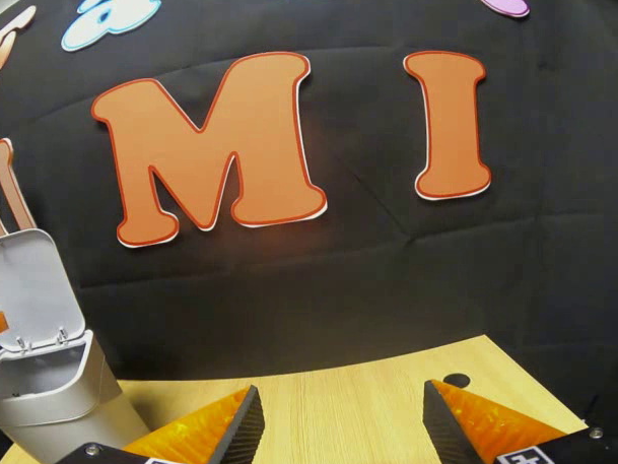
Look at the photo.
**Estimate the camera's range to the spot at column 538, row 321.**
51.6 cm

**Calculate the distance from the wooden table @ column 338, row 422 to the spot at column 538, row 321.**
45.5 cm

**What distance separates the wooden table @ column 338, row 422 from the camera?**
39.4 cm

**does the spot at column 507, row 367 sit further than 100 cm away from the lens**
nope

